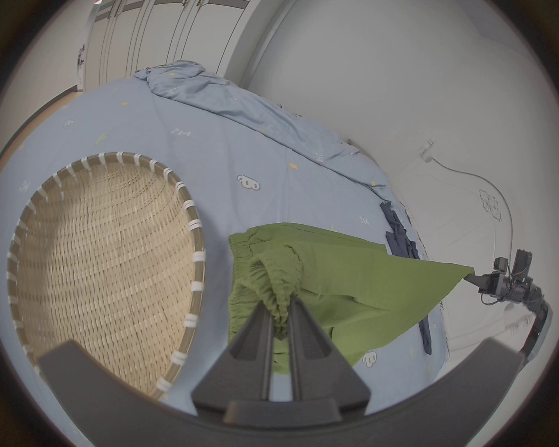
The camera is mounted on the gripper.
- Estimate how far from the lens the point at <291, 208> is. Measure in inches. Answer in JSON.
- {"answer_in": 13.1}
- Next, the distance between the point at <291, 208> and the point at <386, 168>. Measure in inches. Answer in JSON.
- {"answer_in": 57.3}
- So which is further, the point at <194, 136> or the point at <279, 93>? Answer in JSON.
- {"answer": "point at <279, 93>"}
